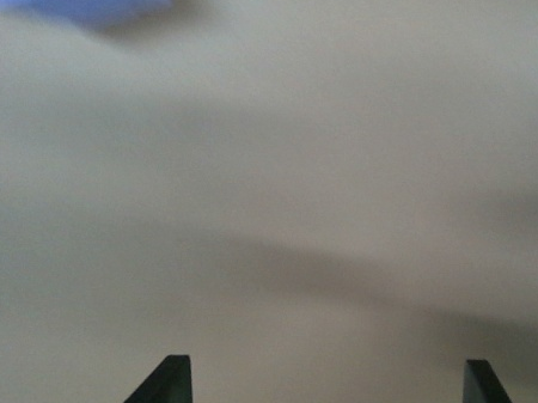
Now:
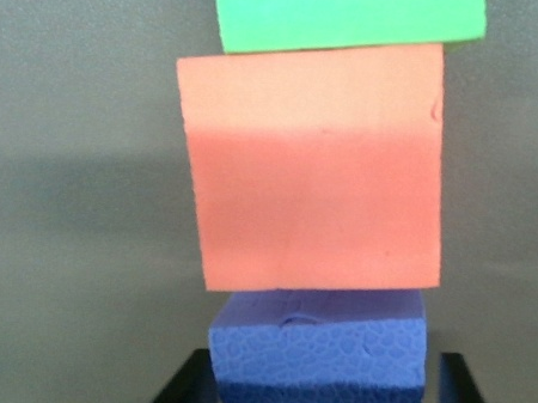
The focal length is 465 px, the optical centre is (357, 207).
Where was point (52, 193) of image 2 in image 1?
out of view
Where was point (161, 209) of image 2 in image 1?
out of view
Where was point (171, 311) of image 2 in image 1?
out of view
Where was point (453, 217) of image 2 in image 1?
out of view
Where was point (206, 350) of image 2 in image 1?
on the gripper
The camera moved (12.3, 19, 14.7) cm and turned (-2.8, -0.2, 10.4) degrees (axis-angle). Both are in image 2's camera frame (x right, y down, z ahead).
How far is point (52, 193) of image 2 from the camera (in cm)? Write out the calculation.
Match in image 1: out of view, so can't triangulate
Estimated depth ≈ 17.5 cm
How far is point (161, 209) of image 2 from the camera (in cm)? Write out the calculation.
Match in image 1: out of view, so can't triangulate
Estimated depth ≈ 17.5 cm
